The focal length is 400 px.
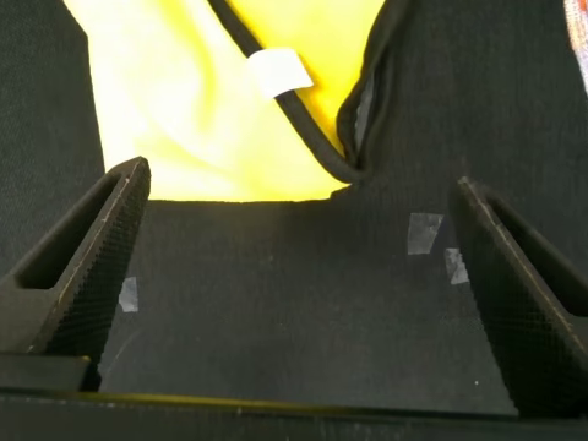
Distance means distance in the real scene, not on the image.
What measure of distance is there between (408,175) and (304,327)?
0.123 metres

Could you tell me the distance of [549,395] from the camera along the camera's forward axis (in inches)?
3.16

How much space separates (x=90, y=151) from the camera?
9.25 inches

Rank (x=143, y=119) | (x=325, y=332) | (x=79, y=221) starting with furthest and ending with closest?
(x=325, y=332), (x=143, y=119), (x=79, y=221)

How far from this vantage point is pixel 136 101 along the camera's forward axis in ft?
0.614

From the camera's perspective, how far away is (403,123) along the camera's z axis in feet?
0.784

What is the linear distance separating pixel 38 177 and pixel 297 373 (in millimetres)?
220

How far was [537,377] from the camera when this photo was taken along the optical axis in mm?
84

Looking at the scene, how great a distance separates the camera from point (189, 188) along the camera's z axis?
20.0cm

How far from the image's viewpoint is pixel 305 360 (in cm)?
28.5

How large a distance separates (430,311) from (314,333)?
0.080 metres

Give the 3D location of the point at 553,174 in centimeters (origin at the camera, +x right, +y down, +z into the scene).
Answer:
(15.6, -2.8, 25.0)

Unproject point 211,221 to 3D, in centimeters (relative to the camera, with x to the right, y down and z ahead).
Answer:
(-5.4, 0.0, 25.2)

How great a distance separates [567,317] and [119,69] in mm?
187

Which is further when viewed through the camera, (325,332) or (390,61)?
(325,332)

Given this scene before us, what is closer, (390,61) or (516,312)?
(516,312)

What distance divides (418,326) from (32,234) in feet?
0.881

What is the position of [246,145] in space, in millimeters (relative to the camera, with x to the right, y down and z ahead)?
(-23, -36, 188)

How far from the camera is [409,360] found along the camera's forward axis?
0.288m

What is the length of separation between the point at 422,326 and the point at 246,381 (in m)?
0.131

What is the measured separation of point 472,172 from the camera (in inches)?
9.79

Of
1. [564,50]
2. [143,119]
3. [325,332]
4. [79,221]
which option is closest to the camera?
[79,221]

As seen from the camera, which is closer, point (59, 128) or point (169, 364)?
point (59, 128)
